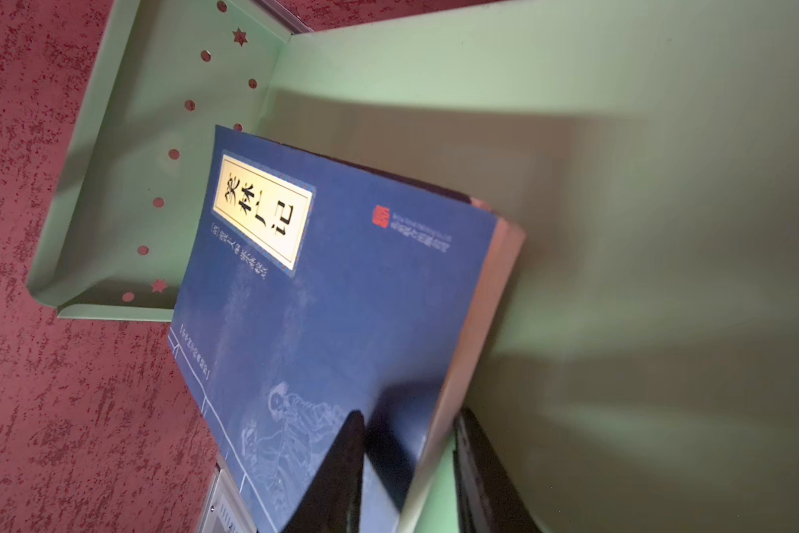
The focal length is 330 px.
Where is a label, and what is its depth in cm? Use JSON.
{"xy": [265, 204], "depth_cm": 15.3}
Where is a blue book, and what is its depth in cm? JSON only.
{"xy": [351, 266], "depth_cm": 10.8}
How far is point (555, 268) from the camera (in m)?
0.098
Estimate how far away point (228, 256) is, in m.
0.171
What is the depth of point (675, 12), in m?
0.088
